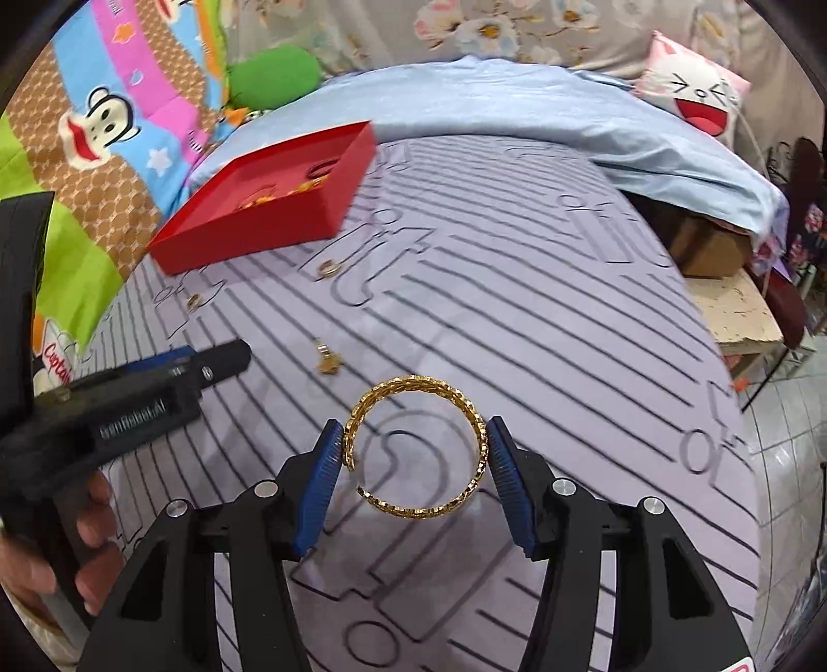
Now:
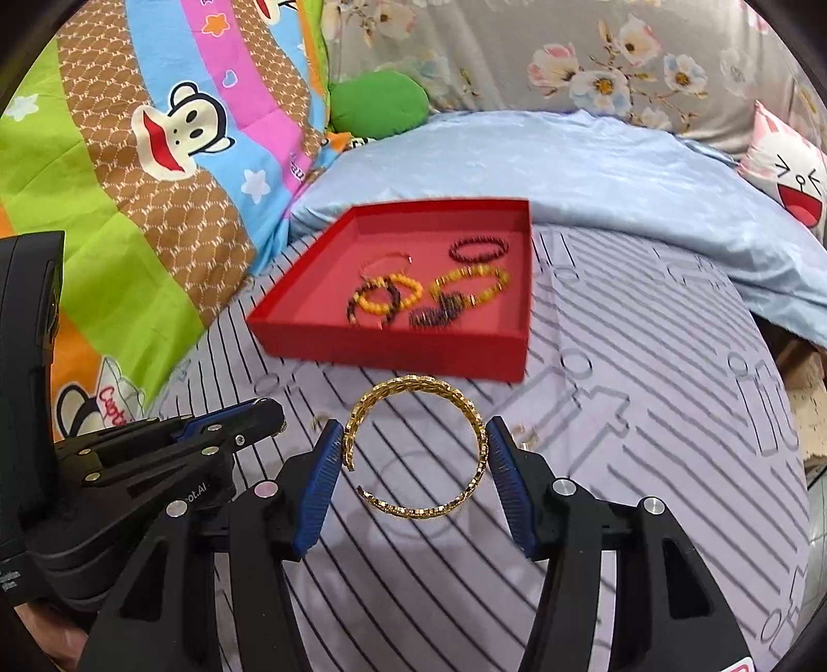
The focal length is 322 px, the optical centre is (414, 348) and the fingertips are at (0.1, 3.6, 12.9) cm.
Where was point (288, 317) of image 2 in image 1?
[175, 233]
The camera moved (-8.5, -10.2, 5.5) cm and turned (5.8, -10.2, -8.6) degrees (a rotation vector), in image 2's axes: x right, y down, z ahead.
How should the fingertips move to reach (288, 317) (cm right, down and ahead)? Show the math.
Match in image 1: (175, 233)
Lens distortion: too large to triangulate
Estimated depth ≈ 32.2 cm
Right of the camera ≈ -13.5 cm
Down from the camera ≈ -3.3 cm
From the fingertips = (right, down, depth) - fingertips = (-13.5, -3.3, 32.2) - (0.1, 3.6, 12.9) = (-13.6, -6.9, 19.3) cm
If I closed now, would that point be between the fingertips? no
